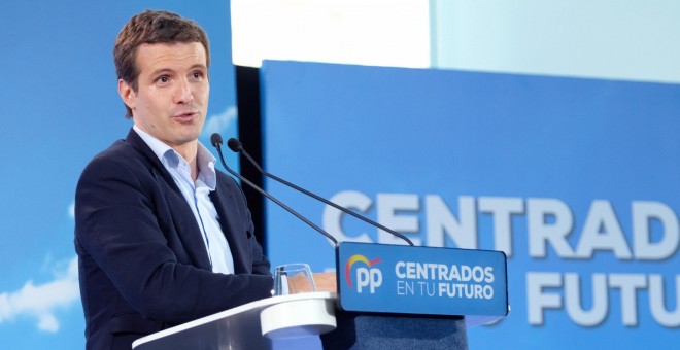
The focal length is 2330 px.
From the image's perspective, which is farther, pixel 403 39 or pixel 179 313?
pixel 403 39

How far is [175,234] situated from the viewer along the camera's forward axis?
15.8 ft

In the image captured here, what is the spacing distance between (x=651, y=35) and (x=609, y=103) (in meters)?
1.26

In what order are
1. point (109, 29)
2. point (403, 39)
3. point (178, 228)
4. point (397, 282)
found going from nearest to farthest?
1. point (397, 282)
2. point (178, 228)
3. point (109, 29)
4. point (403, 39)

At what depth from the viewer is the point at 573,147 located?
30.4 ft

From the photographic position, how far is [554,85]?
366 inches

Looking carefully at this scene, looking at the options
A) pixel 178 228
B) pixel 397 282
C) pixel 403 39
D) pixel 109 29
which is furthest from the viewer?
pixel 403 39

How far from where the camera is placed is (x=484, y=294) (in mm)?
4215

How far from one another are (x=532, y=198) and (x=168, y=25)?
3.93 meters

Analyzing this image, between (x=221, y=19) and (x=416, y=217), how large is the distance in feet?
3.43

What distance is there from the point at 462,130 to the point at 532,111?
1.21 feet

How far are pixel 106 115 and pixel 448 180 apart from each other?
1.51 m

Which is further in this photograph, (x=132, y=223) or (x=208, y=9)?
(x=208, y=9)

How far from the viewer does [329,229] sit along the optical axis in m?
8.42

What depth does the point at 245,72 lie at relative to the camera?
8.52 meters

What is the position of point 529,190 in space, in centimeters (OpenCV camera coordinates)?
(73, 6, 904)

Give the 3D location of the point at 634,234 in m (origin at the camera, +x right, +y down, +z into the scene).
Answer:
(1.17, 0.23, 9.23)

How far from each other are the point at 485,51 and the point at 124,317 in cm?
596

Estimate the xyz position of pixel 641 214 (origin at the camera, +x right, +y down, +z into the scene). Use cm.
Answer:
(120, 16, 930)

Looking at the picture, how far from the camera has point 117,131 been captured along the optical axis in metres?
7.96

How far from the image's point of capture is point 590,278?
29.7 ft

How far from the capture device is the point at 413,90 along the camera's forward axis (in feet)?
29.0

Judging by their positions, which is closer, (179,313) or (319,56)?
(179,313)
